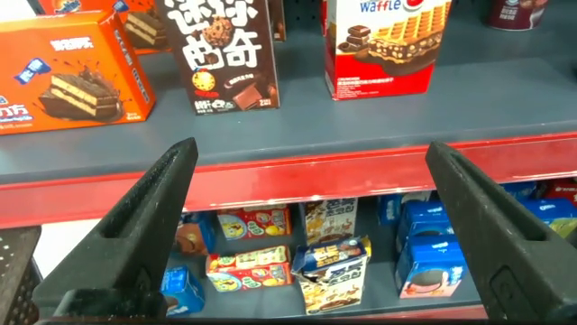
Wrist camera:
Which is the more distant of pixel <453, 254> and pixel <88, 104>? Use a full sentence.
Comparing pixel <88, 104> and pixel <453, 254>, the more distant object is pixel <453, 254>.
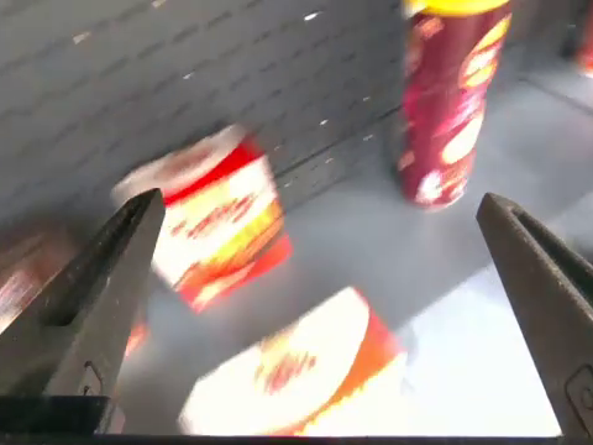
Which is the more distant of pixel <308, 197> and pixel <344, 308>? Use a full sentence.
Comparing pixel <344, 308> and pixel <308, 197>, the more distant object is pixel <308, 197>.
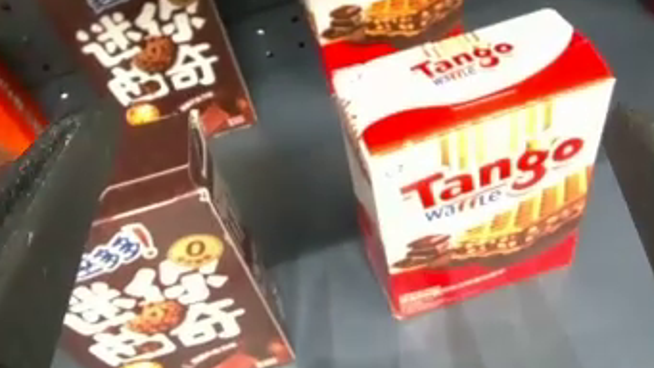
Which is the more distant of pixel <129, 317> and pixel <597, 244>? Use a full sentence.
Comparing pixel <597, 244> and pixel <129, 317>, the more distant object is pixel <597, 244>.
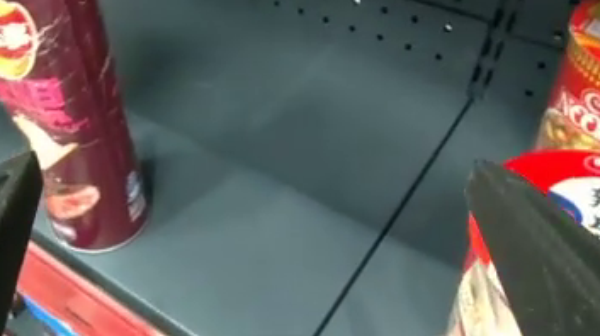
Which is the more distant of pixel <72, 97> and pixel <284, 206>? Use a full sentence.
Comparing pixel <284, 206> and pixel <72, 97>, the more distant object is pixel <284, 206>.
